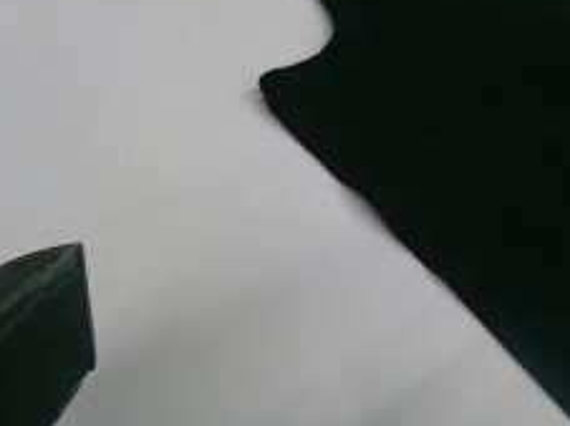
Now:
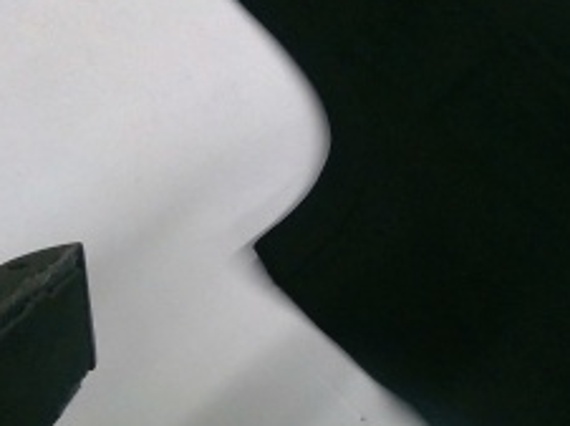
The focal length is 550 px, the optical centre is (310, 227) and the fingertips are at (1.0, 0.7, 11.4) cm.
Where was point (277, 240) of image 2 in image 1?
[277, 77]
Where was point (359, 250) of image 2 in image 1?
[342, 97]
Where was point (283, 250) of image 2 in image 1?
[281, 83]
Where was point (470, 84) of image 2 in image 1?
[454, 18]
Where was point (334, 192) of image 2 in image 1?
[330, 62]
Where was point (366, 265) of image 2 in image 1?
[346, 107]
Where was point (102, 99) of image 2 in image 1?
out of view
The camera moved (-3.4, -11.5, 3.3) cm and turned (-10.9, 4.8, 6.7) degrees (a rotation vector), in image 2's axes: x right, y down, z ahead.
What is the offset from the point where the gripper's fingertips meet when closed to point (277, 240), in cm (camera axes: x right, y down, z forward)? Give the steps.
Same point in image 1: (277, 77)
Lens distortion: small
With the camera's turn undone = (277, 77) rotated by (10.9, -4.8, -6.7) degrees = (201, -37)
Shift in y = -37 - 240 = -277 px
Pixels from centre = -37 - 227 = -264 px
Depth = (focal length × move down - pixels from centre × move ahead) / shift = (550 × (-11.5) - (-264) × 3.3) / (-277) = (-6325 - (-871.2)) / (-277) = -5453.8 / (-277) = 19.7 cm
Right of the camera = (x - centre x) × depth / focal length = (277 - 310) × 19.7 / 550 = -1.2 cm
Down from the camera = (y - centre y) × depth / focal length = (240 - 227) × 19.7 / 550 = 0.5 cm
From the fingertips = (right, down, depth) - fingertips = (-1.2, 0.5, 19.7) - (1.0, 0.7, 11.4) = (-2.2, -0.2, 8.3) cm
If I closed now, would that point be between the fingertips? no
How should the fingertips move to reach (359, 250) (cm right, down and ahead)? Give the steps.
Same point in image 1: (342, 97)
Lens distortion: small
With the camera's turn undone = (342, 97) rotated by (10.9, -4.8, -6.7) degrees = (274, -20)
Shift in y = -20 - 250 = -270 px
Pixels from centre = -20 - 227 = -247 px
Depth = (focal length × move down - pixels from centre × move ahead) / shift = (550 × (-11.5) - (-247) × 3.3) / (-270) = (-6325 - (-815.1)) / (-270) = -5509.9 / (-270) = 20.4 cm
Right of the camera = (x - centre x) × depth / focal length = (359 - 310) × 20.4 / 550 = 1.8 cm
Down from the camera = (y - centre y) × depth / focal length = (250 - 227) × 20.4 / 550 = 0.9 cm
From the fingertips = (right, down, depth) - fingertips = (1.8, 0.9, 20.4) - (1.0, 0.7, 11.4) = (0.8, 0.2, 9.0) cm
If I closed now, would that point be between the fingertips? no
